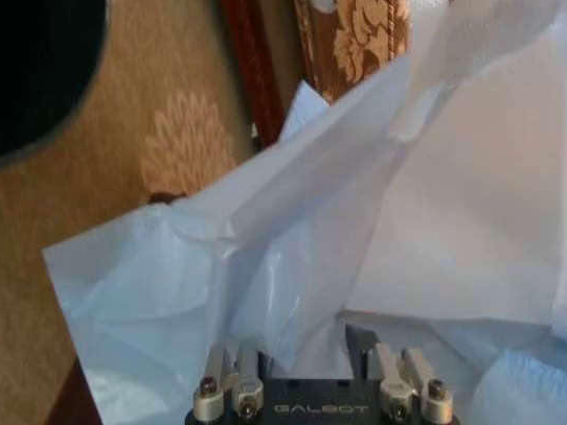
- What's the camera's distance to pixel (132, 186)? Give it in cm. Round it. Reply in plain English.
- Measured from the camera, pixel (132, 186) is 61 cm away.
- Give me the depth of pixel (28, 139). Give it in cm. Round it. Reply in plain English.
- The camera sees pixel (28, 139) at a depth of 21 cm.
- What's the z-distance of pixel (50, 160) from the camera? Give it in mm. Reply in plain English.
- The distance from the camera to pixel (50, 160) is 466 mm.
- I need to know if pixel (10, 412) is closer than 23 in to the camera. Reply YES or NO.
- YES
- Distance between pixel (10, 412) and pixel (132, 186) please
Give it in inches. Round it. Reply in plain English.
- Measured point to point, pixel (10, 412) and pixel (132, 186) are 12 in apart.
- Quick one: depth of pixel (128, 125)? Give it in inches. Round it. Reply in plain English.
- The estimated depth of pixel (128, 125) from the camera is 24 in.
